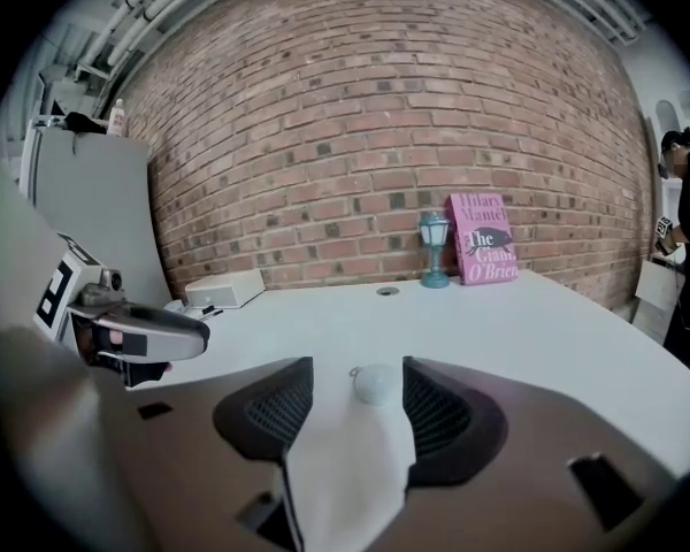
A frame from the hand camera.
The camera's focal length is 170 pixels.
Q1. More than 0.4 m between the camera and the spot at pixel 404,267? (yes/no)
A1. yes

